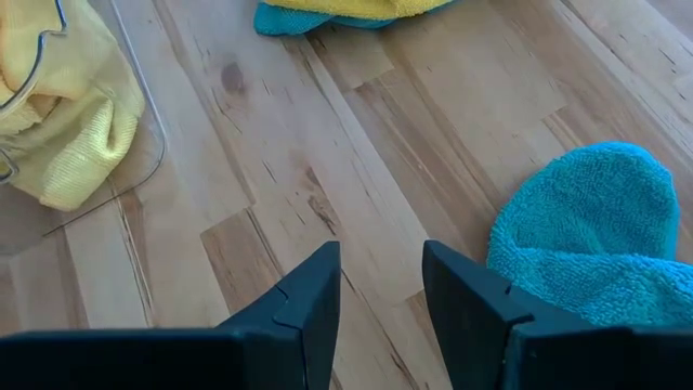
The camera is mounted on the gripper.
Prompt: Move the jaws to point at the yellow towel at pixel (68, 129): how far each way in inches? No need to be exact. Say it as you would aloud.
Response: eight inches to the left, one inch up

Prompt: Should the hand be moved left or right to match up with the teal towel at pixel (583, 244)?
Response: right

Prompt: How far forward, along the gripper's axis, is the yellow towel at pixel (68, 129) from the tips of the jaws in inches? No need to be exact. Say it as you would aloud.
Response: six inches

Prompt: Along the direction of approach, how far does the teal towel at pixel (583, 244) lie ahead of the tips in inches? No need to be exact. Say it as you would aloud.
Response: three inches

